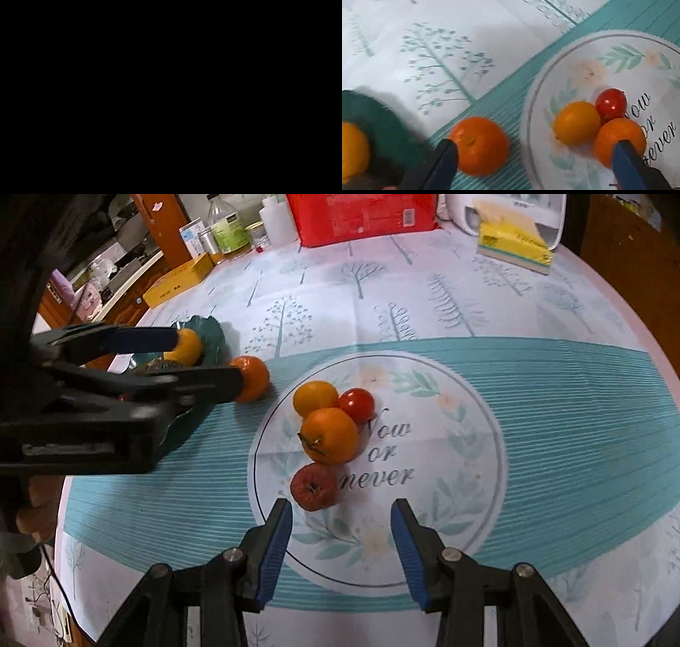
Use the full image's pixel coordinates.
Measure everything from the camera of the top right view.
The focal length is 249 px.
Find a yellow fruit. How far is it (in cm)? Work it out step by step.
Location: (575, 122)
Endpoints: (565, 145), (588, 102)
Size in the image = sqrt((588 - 565)**2 + (145 - 102)**2) = 49 px
Physical size ~ 3.6 cm
Distance from the camera = focal length * physical size / size in the image = 249 * 3.6 / 49 = 18.3 cm
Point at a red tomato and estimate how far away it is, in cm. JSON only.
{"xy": [611, 103], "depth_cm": 18.4}
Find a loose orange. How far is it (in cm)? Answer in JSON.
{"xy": [478, 145], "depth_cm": 16.3}
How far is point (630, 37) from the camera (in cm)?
23.5
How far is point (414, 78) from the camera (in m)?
0.229
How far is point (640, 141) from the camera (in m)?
0.159
